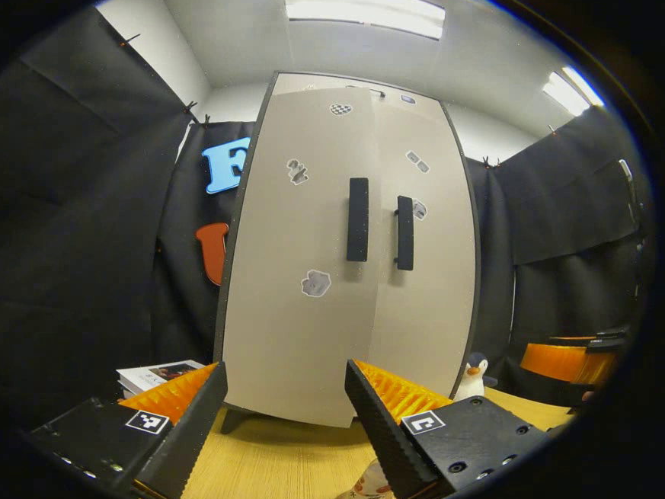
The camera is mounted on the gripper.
camera to the surface at 425,109 distance pls
No need to be exact.

22 inches

Depth reading at the surface at 272,249? No need to be exact.

15 inches

What's the z-distance of the surface at 464,129 from the camera? No need to be exact.

60 inches

How far into the scene is the surface at 243,92, counting from the camera? No need to be exact.

56 inches

